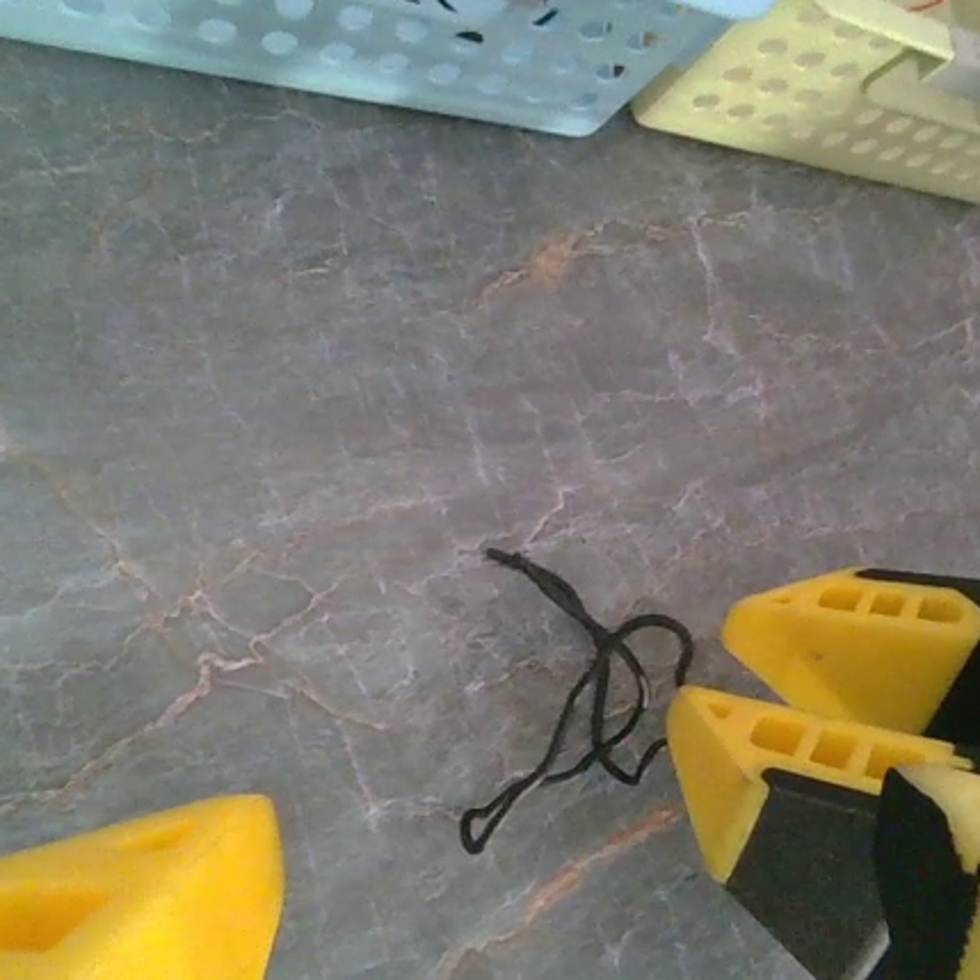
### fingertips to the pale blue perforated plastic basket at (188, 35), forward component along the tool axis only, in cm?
Roughly 16.9 cm

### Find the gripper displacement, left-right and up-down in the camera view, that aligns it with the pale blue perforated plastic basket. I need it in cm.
Left 9.4 cm; up 7.5 cm

